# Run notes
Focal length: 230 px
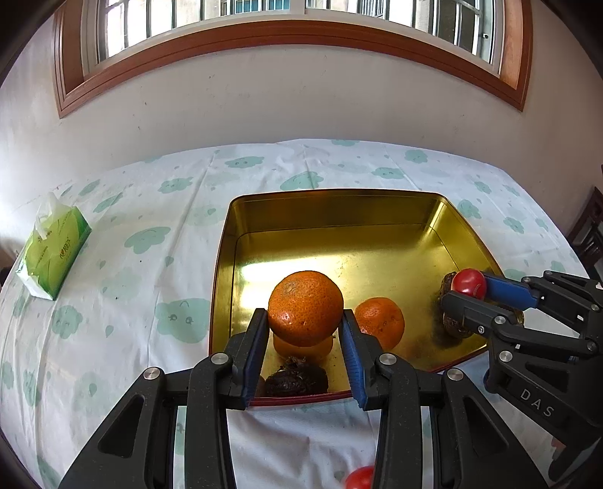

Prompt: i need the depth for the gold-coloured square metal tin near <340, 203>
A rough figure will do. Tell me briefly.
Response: About 9 inches from the camera.

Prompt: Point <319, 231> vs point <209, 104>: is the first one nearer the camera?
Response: yes

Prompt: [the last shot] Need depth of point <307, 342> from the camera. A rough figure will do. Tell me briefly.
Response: 4 inches or so.

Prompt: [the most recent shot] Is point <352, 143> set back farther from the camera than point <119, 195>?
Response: yes

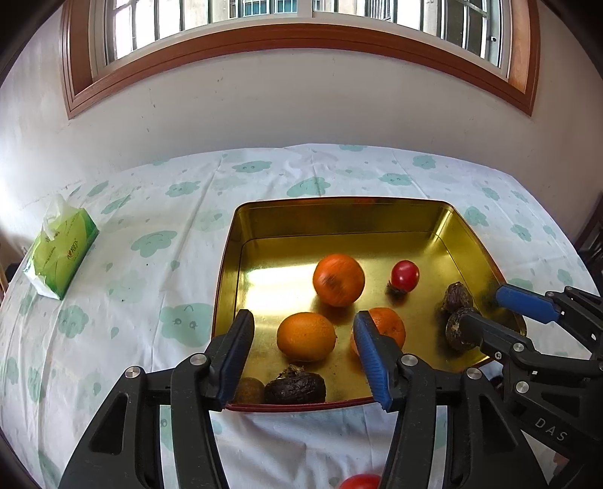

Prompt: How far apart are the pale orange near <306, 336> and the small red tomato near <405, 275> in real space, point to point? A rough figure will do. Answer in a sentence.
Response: It comes to 4 inches.

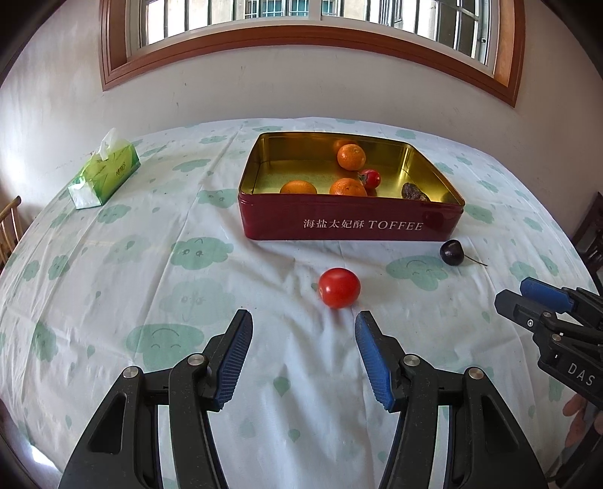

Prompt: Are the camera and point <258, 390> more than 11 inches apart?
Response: no

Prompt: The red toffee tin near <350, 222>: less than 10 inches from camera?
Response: yes

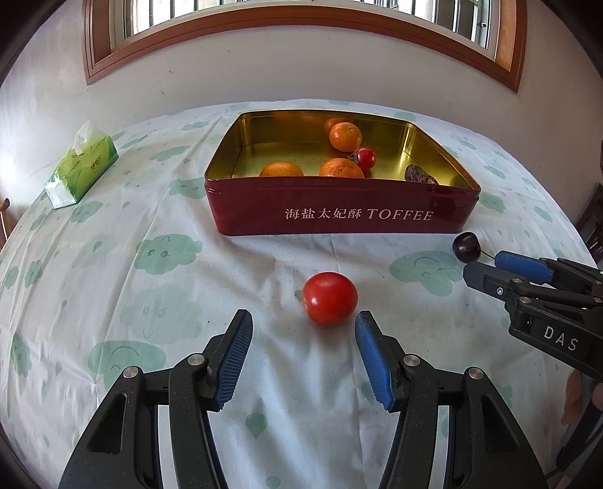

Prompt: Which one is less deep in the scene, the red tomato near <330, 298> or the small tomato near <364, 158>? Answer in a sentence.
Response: That would be the red tomato.

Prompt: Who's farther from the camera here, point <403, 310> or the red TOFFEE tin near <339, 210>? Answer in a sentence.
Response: That would be the red TOFFEE tin near <339, 210>.

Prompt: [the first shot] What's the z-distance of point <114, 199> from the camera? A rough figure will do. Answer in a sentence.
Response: That's 12 inches.

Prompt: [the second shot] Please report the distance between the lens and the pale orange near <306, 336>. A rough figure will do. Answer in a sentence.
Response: It's roughly 6 inches from the lens.

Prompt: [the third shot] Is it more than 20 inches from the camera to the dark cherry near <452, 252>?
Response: no

